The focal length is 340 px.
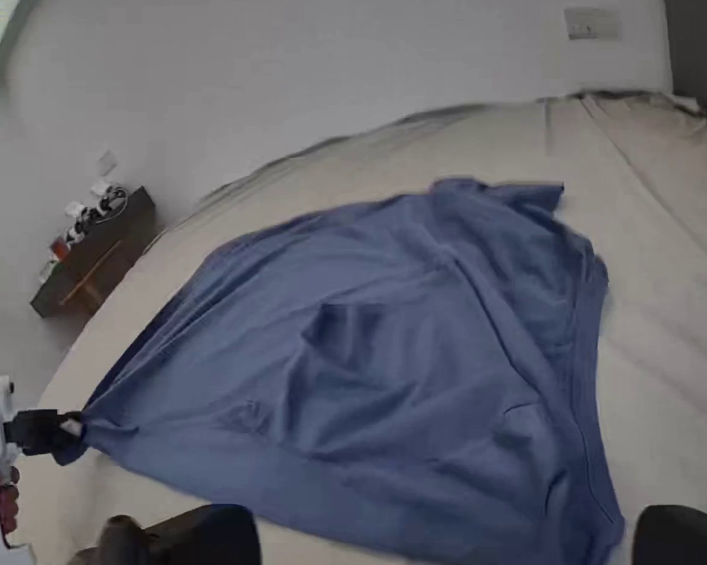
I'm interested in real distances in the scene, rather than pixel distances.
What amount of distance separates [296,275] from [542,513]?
372 mm

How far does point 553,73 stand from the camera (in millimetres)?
848

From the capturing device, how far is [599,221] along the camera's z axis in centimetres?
30.2

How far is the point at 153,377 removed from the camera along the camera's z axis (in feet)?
1.420

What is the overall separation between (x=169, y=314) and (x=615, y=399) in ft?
2.096

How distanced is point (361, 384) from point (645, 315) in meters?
0.225

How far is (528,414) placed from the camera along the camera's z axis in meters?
0.174

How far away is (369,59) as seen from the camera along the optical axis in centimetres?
102.1

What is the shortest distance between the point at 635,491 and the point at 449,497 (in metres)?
0.107

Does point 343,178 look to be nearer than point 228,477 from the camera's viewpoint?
No

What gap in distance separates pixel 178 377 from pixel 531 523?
41.1 centimetres

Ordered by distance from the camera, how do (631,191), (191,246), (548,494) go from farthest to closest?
1. (191,246)
2. (631,191)
3. (548,494)

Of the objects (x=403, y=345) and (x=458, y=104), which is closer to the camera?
(x=403, y=345)

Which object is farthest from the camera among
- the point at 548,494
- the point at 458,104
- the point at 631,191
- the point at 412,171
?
the point at 458,104

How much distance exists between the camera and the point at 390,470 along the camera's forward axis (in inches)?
7.47

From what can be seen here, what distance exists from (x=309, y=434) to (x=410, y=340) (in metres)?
0.105

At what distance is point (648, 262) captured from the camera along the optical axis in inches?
9.06

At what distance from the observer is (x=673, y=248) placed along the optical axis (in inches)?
9.01

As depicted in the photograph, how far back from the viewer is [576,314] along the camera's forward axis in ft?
0.719

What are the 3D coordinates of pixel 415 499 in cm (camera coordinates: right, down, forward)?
(3.0, 12.4, 16.8)

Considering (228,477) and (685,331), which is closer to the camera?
(685,331)

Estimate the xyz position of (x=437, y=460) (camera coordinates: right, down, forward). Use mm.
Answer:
(47, 106, 182)

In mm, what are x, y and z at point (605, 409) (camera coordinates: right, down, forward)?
(149, 73, 157)
